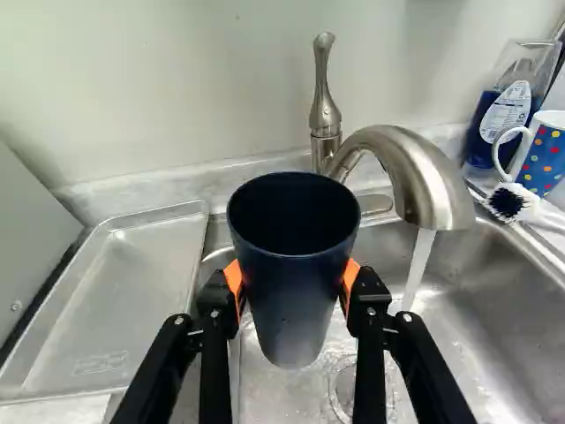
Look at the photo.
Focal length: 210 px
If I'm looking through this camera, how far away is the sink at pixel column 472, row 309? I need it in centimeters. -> 40.9 centimeters
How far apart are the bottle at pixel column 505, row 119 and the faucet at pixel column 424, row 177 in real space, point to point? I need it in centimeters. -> 37.8 centimeters
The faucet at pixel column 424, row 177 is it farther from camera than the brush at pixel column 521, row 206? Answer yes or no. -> no
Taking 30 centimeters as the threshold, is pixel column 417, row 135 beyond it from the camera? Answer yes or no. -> no
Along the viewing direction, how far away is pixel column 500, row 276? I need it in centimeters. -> 35.3 centimeters
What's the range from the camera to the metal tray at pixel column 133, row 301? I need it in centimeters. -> 32.1 centimeters
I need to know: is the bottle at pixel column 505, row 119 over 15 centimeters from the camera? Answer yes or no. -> yes
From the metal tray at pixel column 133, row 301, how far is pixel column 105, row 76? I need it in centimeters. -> 35.0 centimeters
